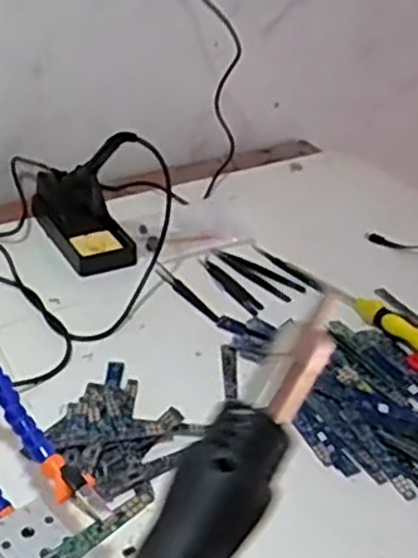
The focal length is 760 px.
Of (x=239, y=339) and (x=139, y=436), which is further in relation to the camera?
(x=239, y=339)

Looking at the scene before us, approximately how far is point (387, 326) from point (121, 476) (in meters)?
0.334

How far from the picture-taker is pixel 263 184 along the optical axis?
1.030 m

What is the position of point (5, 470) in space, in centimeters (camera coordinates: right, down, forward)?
(-16.1, 15.1, 58.5)

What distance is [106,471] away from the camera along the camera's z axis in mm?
588

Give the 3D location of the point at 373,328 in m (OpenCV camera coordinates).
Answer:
(0.165, 0.050, 0.773)

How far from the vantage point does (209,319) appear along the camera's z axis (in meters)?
0.776

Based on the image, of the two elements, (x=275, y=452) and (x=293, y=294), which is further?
(x=293, y=294)

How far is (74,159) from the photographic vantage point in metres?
1.025

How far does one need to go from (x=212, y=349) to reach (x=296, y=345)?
0.429m

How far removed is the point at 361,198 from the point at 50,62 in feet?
1.411

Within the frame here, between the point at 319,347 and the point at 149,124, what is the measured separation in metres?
0.752

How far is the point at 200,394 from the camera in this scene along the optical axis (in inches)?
26.80

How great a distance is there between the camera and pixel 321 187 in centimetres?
103.8

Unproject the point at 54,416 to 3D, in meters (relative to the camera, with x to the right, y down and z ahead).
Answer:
(-0.132, 0.117, 0.638)

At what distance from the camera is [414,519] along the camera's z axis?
0.598 m

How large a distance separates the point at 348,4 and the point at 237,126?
0.327 metres

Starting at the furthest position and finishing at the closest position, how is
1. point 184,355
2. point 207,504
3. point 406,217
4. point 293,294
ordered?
point 406,217
point 293,294
point 184,355
point 207,504

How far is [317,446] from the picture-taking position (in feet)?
2.107

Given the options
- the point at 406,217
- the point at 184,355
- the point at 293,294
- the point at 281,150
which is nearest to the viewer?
the point at 184,355

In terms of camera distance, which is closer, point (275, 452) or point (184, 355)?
point (275, 452)

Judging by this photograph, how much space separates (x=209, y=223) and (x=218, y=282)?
100 mm

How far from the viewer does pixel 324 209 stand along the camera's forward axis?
1.004 m
